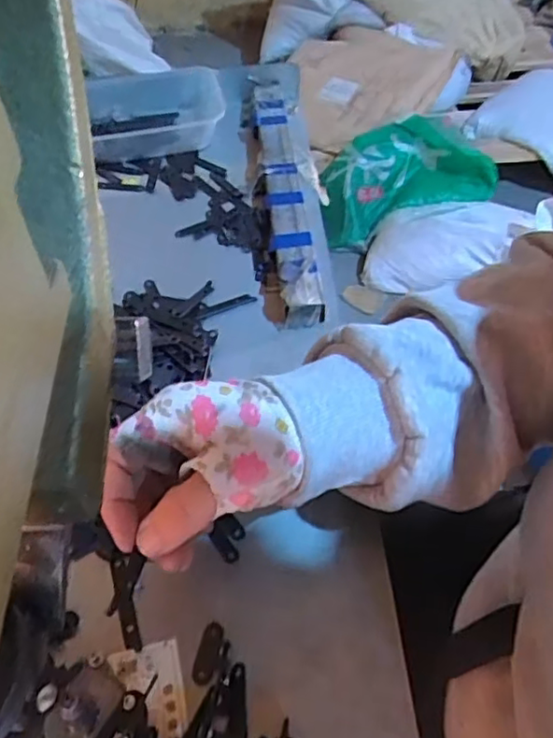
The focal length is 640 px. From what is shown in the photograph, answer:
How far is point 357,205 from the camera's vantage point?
5.896 ft

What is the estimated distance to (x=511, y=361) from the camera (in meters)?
0.35

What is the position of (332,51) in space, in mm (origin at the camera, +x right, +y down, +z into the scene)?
(183, -1066, 2161)

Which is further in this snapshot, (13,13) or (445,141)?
(445,141)

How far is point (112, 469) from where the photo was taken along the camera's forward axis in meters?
0.29

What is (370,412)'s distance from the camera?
0.31 metres

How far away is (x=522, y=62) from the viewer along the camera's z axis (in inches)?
85.94

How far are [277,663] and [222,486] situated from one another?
0.370ft

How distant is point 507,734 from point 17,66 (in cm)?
42.1

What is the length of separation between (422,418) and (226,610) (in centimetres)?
14.5

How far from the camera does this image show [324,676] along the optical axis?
321 mm

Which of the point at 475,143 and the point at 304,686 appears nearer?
the point at 304,686

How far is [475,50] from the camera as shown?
2.08 meters

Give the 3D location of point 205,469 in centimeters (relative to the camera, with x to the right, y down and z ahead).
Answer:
(-3.1, 4.3, 27.6)

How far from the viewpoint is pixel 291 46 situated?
7.690ft

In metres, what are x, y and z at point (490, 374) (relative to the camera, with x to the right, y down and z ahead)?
(0.109, 0.003, 0.338)

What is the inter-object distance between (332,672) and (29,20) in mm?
303

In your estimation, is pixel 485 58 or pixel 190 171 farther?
pixel 485 58

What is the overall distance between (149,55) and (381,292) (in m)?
1.05

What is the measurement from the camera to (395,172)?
178.7 cm

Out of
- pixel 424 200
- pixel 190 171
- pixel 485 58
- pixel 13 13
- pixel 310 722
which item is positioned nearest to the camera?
pixel 13 13

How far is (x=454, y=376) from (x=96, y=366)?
204 mm

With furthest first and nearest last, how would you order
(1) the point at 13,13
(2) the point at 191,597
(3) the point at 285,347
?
(3) the point at 285,347 > (2) the point at 191,597 > (1) the point at 13,13
